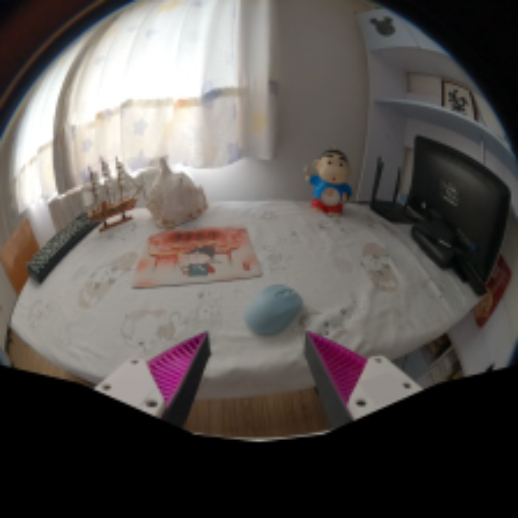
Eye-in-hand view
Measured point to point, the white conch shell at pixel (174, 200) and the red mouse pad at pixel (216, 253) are 20.6 centimetres apart.
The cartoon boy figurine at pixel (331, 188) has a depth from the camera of 58.3 centimetres.
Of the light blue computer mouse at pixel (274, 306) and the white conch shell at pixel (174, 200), the white conch shell is taller.
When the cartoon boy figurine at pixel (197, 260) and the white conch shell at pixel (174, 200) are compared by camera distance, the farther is the white conch shell.
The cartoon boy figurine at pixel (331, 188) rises 19.8 centimetres from the table.
